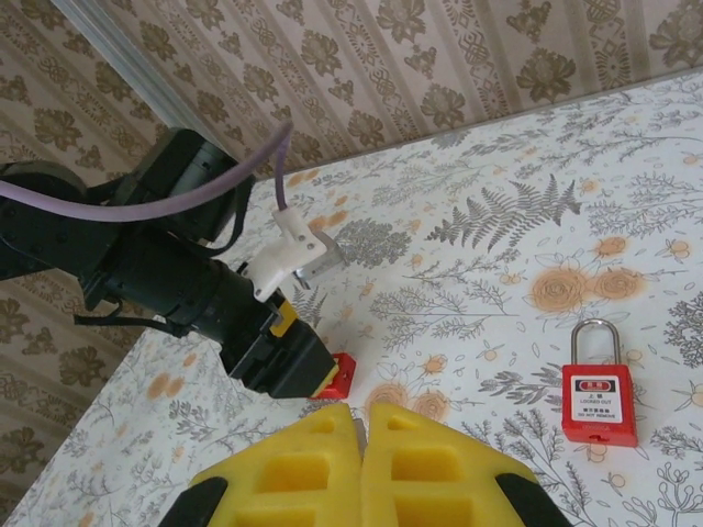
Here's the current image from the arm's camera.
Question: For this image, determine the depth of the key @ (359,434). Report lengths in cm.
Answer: 7.7 centimetres

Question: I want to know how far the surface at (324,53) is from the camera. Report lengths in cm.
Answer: 62.6 centimetres

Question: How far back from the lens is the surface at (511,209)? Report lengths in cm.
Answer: 43.9 centimetres

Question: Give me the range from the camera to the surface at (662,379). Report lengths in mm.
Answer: 269 millimetres

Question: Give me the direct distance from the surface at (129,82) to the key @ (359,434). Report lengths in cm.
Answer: 88.6 centimetres

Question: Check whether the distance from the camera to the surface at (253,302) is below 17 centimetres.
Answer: No

